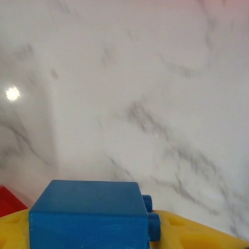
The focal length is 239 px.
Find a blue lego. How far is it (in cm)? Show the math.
Position in the image: (89, 224)
Opposite edges: (29, 227), (148, 227)
Size in the image = 148 - 29 = 119 px
Actual size ~ 3.9 cm
Distance from the camera = focal length * actual size / size in the image = 239 * 3.9 / 119 = 7.8 cm
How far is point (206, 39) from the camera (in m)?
0.15
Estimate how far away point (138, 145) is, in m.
0.15
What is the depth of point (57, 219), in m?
0.08
